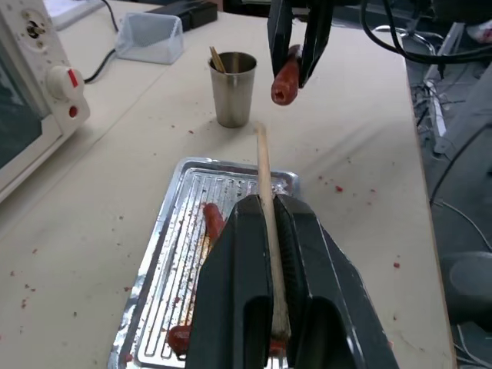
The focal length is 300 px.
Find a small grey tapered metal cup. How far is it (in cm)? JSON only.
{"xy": [233, 84], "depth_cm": 35.9}
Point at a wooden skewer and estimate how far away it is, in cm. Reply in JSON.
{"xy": [280, 326], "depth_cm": 6.5}
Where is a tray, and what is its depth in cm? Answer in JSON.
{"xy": [161, 300], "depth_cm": 23.7}
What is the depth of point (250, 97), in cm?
38.8
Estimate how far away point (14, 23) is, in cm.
26.2
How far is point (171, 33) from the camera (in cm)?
55.9
